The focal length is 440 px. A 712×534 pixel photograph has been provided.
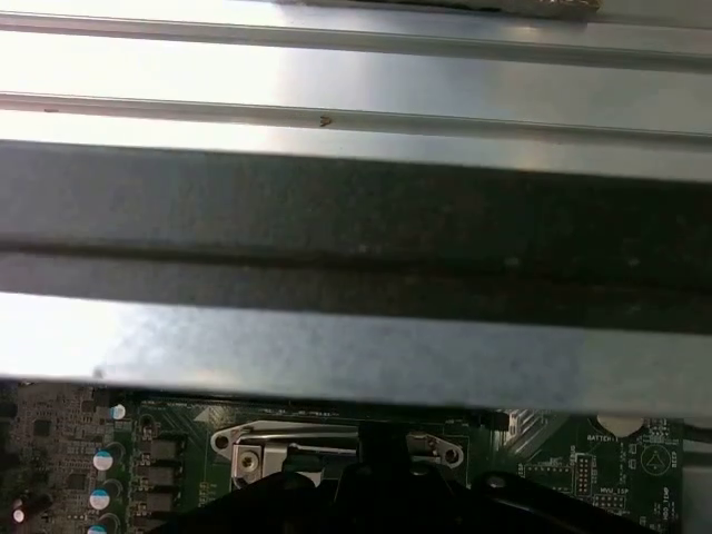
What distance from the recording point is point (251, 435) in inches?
6.92

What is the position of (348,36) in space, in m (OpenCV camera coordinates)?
(-0.002, -0.115, 0.214)

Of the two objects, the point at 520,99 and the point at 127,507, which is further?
the point at 520,99

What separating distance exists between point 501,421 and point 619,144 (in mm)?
144

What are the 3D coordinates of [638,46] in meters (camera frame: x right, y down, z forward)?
(0.139, -0.110, 0.213)

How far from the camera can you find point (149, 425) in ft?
0.587

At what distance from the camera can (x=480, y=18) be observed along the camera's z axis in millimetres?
214

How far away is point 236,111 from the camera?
0.213 meters

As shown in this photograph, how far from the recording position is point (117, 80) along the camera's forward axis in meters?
0.211

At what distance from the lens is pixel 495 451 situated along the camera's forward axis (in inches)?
7.07

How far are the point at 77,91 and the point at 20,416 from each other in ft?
0.492

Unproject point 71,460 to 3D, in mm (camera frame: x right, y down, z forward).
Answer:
(-115, 77, 179)

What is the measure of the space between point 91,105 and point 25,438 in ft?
0.504

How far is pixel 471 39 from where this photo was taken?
8.38 inches

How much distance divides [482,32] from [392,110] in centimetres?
5.9

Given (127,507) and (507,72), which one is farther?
(507,72)

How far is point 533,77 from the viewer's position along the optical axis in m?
0.212

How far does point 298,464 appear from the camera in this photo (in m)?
0.173

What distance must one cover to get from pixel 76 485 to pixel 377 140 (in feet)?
0.649

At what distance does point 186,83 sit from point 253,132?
0.132 ft

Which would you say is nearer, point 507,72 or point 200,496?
point 200,496
